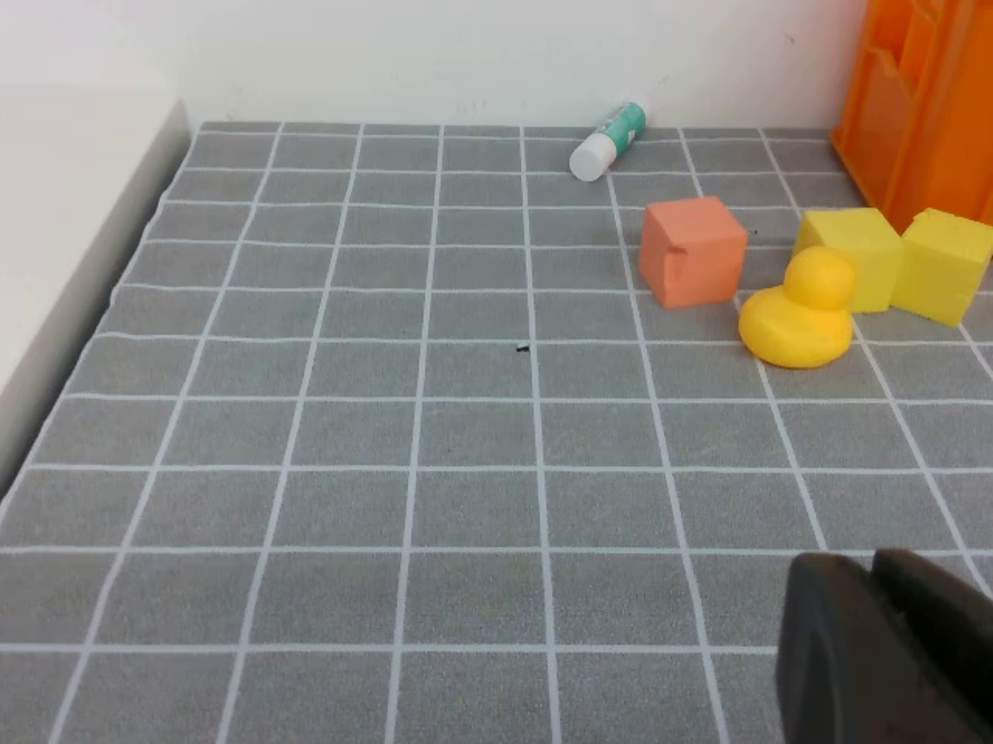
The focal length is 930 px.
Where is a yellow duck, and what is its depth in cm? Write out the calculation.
Position in the image: (795, 324)
Edges: (793, 368), (800, 253)
Apparent span = sqrt((800 - 793)**2 + (368 - 253)**2) = 115 px
True span ~ 5.4 cm
Distance from the camera = focal length * true span / apparent span = 930 * 5.4 / 115 = 43.7 cm
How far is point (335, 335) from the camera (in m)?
0.45
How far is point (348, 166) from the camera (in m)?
0.58
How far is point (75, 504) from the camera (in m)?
0.36
